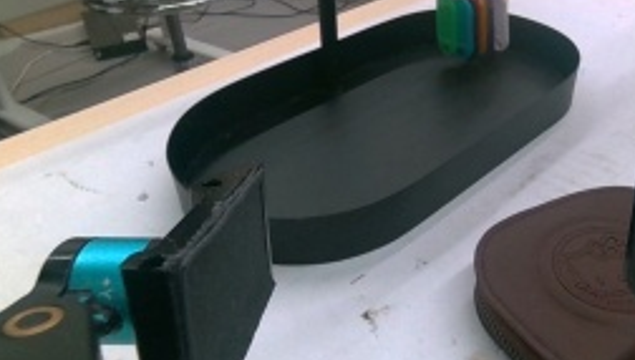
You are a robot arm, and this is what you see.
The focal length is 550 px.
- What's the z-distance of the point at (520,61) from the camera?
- ~0.411 m
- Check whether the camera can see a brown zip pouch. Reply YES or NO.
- YES
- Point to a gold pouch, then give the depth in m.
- I can't see the gold pouch here.
